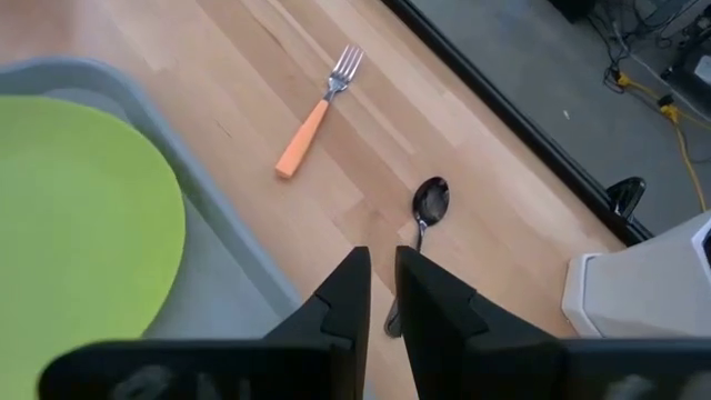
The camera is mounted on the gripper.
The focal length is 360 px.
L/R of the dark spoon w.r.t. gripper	Right
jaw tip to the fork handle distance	27.0 cm
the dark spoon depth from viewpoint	38.3 cm
